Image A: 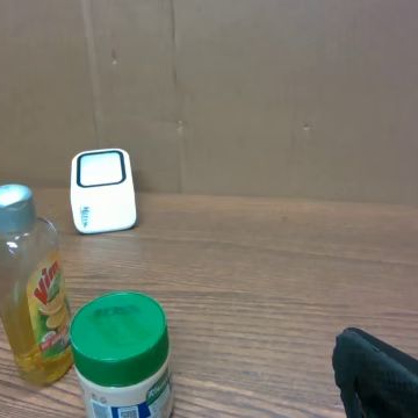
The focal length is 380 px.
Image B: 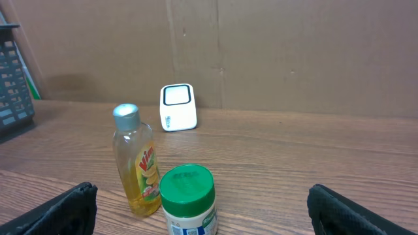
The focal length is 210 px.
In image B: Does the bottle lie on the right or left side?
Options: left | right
left
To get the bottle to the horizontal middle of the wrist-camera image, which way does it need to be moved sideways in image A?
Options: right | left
right
